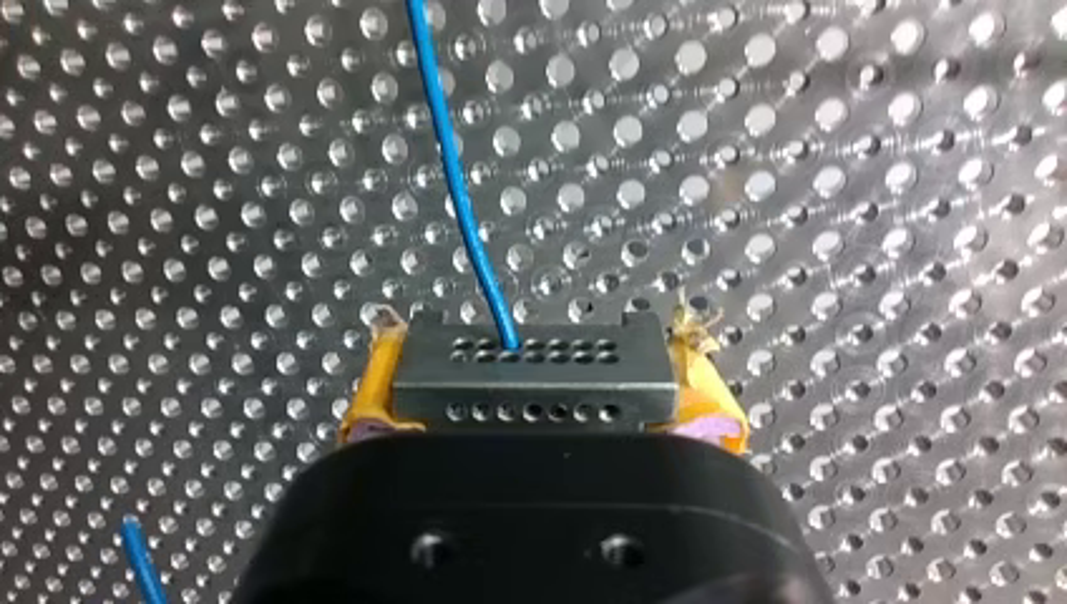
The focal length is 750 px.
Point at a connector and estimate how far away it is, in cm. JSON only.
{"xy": [572, 393], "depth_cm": 12.3}
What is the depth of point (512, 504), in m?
0.079
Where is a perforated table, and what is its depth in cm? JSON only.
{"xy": [816, 190], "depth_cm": 23.2}
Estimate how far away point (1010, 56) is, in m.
0.209
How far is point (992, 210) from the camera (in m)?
0.223
